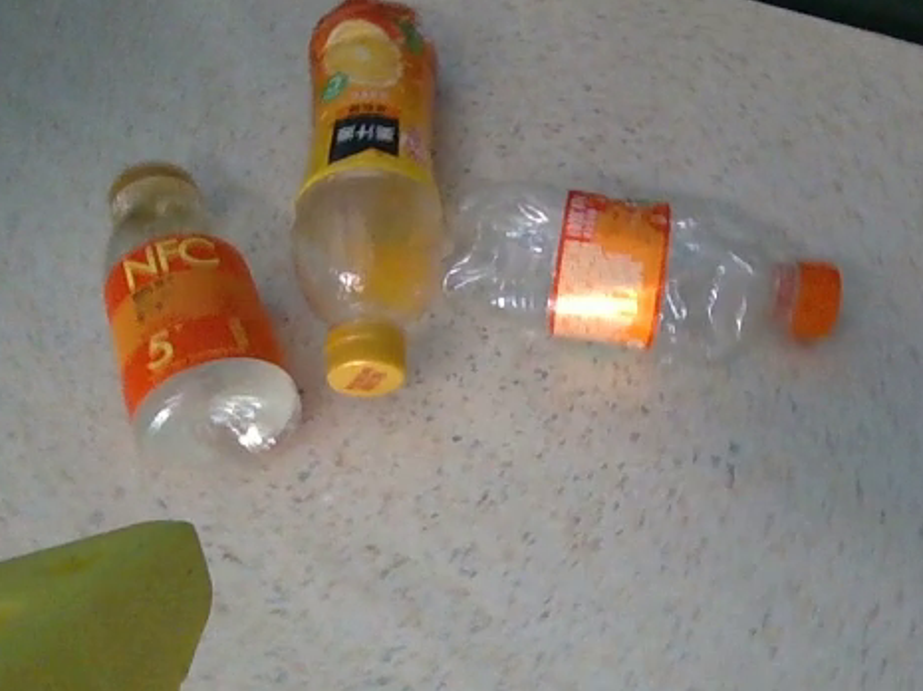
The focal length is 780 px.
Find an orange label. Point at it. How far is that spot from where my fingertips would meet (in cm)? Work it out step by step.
Where the fingertips would meet: pixel (588, 558), depth ≈ 9.3 cm
Orange label: pixel (610, 261), depth ≈ 28.8 cm
Forward = object depth - fingertip depth = 28.8 - 9.3 = 19.5 cm
Right of the fingertips ≈ 1.1 cm
Down from the fingertips ≈ -3.8 cm
Distance = sqrt(forward^2 + right^2 + down^2) = sqrt(19.5^2 + 1.1^2 + (-3.8)^2) = 19.9 cm
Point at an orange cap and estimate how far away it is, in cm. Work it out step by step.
Pixel: (808, 302)
Opposite edges: (809, 261), (809, 340)
Size in the image = 340 - 261 = 79 px
Actual size ≈ 3.1 cm
Depth = focal length * actual size / size in the image = 780 * 3.1 / 79 = 30.6 cm
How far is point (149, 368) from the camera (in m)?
0.27
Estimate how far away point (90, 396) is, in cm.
34.2
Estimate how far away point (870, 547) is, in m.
0.27
